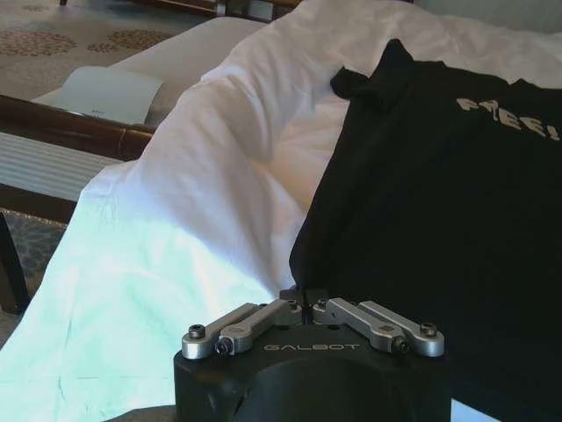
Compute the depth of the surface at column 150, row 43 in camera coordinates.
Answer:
103.7 inches.
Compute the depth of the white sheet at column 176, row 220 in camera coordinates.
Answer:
10.7 inches.
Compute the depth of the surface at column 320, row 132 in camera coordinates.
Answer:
18.1 inches.
